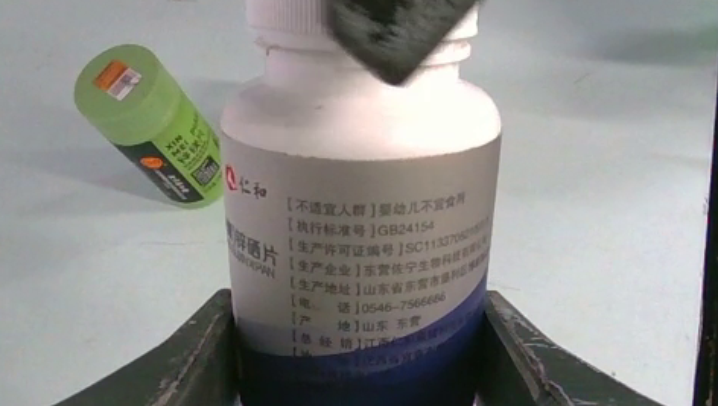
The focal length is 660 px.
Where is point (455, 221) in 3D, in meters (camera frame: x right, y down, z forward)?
(0.016, 0.003, 0.105)

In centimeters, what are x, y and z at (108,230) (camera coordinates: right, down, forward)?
(-16.6, 1.9, 43.8)

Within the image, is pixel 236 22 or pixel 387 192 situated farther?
pixel 236 22

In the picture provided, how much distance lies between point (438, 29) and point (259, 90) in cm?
3.5

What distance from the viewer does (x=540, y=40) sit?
0.434 metres

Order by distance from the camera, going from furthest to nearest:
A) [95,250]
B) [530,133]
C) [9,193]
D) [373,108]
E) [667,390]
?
[9,193] → [95,250] → [530,133] → [667,390] → [373,108]

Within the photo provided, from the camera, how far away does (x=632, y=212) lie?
369 millimetres

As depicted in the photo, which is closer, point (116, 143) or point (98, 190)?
point (116, 143)

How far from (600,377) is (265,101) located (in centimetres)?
6.6

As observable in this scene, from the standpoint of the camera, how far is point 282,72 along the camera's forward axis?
0.334 feet

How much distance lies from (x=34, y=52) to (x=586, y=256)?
0.449 meters

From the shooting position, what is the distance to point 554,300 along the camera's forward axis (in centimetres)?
35.5

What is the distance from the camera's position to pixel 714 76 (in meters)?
0.397

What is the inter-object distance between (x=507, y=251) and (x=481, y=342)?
25.5cm

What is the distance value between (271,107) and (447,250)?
36mm

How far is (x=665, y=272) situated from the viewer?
35.0cm

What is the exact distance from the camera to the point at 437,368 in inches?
4.48

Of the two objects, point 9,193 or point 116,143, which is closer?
point 116,143

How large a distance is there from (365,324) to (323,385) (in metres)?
0.015

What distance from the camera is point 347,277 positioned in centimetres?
10.3

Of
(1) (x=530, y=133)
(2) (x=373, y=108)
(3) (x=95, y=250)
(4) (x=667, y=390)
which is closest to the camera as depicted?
(2) (x=373, y=108)

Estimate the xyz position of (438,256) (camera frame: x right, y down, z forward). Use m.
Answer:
(0.013, 0.009, 0.105)

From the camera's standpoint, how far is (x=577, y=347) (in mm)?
342
